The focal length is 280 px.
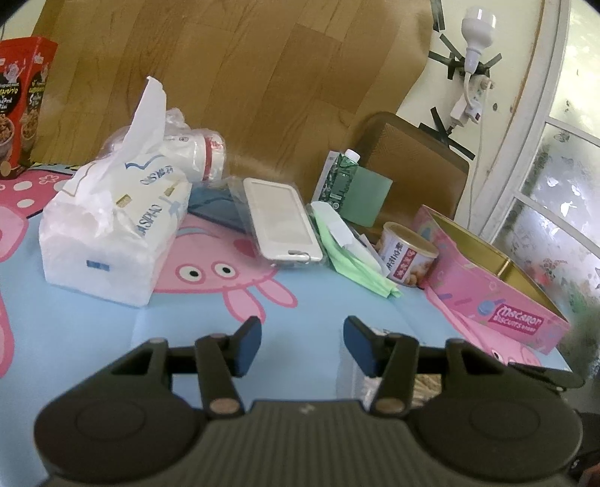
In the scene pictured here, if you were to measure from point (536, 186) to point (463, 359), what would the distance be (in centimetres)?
82.7

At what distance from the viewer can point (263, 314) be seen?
20.3 centimetres

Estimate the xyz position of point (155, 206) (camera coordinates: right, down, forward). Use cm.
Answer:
(-11.1, -3.7, 17.9)

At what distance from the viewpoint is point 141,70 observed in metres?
0.315

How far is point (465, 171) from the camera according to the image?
61.2 centimetres

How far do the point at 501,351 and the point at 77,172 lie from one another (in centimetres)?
46.8

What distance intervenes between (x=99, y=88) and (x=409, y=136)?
60.0 cm

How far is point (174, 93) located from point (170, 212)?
0.308 meters

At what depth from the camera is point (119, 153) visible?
123mm

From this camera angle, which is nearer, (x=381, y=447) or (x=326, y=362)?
(x=381, y=447)

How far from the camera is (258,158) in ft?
1.549

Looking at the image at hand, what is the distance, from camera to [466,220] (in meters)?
0.757

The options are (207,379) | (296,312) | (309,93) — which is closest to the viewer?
(207,379)

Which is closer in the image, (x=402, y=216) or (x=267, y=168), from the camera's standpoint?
(x=267, y=168)

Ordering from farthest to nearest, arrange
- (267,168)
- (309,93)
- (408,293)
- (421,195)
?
(421,195)
(267,168)
(309,93)
(408,293)

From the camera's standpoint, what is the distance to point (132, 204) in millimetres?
159

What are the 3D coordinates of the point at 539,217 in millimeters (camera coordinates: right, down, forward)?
(649, -113, 578)

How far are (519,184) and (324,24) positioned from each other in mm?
687

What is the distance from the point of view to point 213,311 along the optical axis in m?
0.185

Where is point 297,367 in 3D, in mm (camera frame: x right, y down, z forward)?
(-7, 71, 172)

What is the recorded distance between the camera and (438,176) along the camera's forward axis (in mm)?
590

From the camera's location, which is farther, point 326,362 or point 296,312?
point 296,312

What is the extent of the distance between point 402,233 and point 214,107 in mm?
358
